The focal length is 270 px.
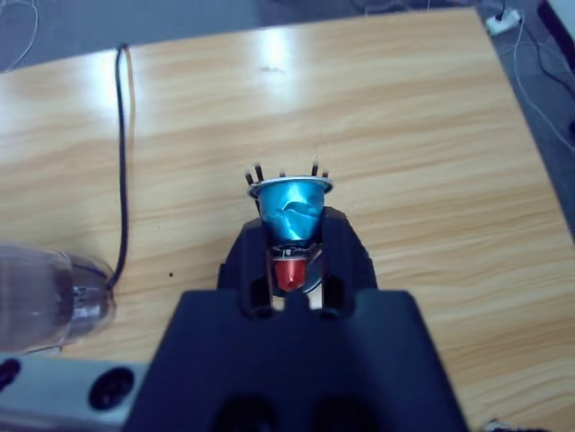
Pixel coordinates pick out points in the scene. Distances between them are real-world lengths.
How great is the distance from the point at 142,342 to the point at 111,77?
1.234 ft

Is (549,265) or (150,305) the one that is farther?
(549,265)

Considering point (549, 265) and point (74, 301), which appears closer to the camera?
point (74, 301)

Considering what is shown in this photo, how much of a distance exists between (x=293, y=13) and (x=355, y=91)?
4.394ft

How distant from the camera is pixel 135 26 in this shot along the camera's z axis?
4.388ft

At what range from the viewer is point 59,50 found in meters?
1.299

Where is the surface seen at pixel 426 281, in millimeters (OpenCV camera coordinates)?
(171, 68, 347)

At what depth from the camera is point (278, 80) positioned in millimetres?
401

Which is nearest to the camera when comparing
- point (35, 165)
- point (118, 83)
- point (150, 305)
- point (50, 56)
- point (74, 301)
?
point (74, 301)

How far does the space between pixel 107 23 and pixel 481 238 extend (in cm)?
189.6

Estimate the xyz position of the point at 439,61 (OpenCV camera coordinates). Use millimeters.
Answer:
(232, -267, 422)

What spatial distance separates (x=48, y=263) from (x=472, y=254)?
0.478 metres

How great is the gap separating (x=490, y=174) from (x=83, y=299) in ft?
1.753

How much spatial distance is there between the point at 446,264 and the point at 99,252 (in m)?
0.448

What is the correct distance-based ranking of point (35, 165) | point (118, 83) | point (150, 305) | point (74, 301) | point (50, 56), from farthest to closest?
point (50, 56) > point (118, 83) > point (35, 165) > point (150, 305) > point (74, 301)

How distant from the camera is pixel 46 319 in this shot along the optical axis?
22.3 cm

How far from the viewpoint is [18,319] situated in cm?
19.4

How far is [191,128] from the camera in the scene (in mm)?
378

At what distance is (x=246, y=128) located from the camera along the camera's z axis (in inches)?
15.04

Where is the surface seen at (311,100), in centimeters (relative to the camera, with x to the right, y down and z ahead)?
(2.5, -19.1, 39.6)

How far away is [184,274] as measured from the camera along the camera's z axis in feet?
1.096

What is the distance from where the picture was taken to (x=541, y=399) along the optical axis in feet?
1.053

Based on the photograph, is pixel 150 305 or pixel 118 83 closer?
pixel 150 305
